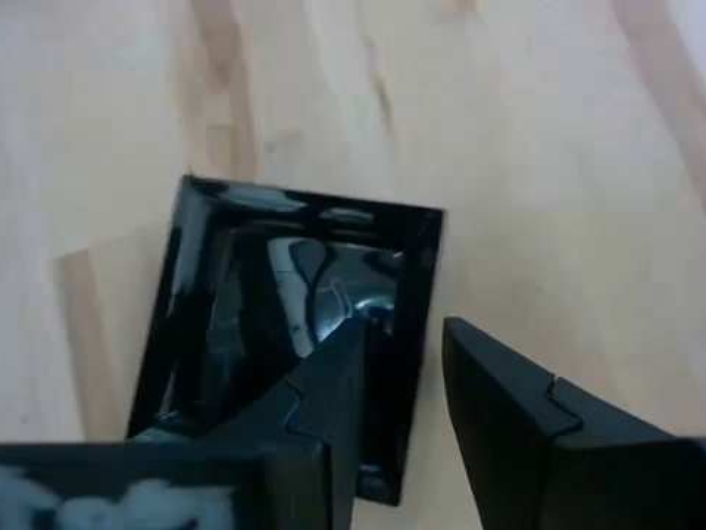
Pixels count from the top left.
Could you work out the distance between the surface at (465, 75) and the glossy black square mini plate at (286, 327)?
Answer:
7.9 cm.
Estimate depth: the surface at (611, 362).
Answer:
10.8 cm.
What depth would a depth sensor at the camera report for the surface at (440, 134)?
Answer:
12.2 cm.
What's the depth of the glossy black square mini plate at (286, 327) in this frame?
Answer:
11.3 cm.
Guess how far the surface at (465, 75) is from the lens.
Answer:
12.3 cm.
Along the viewing direction, how far away is the surface at (419, 174)?
Answer:
12.1 cm.
